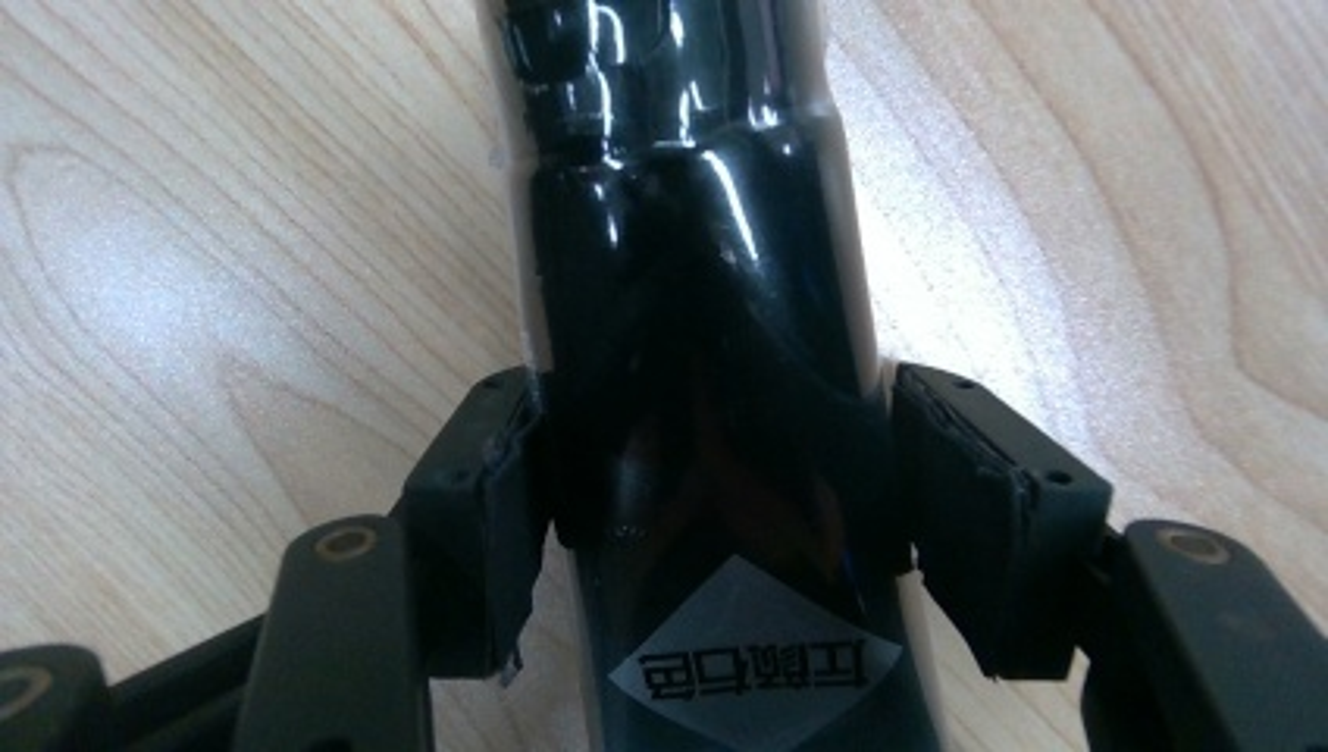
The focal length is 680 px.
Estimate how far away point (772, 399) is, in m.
0.070
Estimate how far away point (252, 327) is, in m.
0.106
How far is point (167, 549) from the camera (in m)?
0.111
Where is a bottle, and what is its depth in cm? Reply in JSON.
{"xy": [700, 318], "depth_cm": 6.8}
